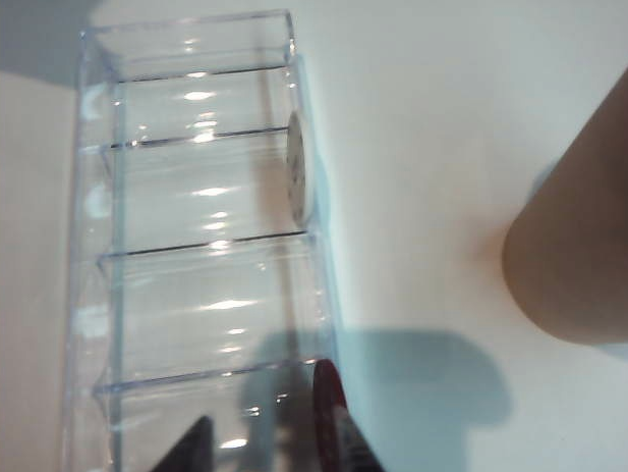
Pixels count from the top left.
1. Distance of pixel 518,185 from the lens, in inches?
roughly 6.7 inches
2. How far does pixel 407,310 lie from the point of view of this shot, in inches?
roughly 6.1 inches
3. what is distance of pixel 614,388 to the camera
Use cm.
roughly 14.7 centimeters
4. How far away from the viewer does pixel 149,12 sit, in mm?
roughly 198 millimeters
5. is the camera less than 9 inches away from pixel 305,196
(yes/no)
yes
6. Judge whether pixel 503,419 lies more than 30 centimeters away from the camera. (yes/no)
no
